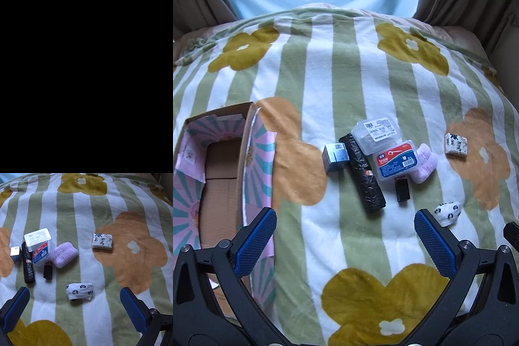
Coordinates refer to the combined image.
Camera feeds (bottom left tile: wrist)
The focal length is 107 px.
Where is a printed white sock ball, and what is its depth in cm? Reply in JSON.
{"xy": [79, 290], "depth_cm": 24.7}
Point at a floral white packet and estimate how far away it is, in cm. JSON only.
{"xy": [102, 241], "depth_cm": 31.6}
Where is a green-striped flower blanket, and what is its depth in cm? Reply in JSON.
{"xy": [126, 260], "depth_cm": 28.7}
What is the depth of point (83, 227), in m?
0.35
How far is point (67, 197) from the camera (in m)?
0.39
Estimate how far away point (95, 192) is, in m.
0.39
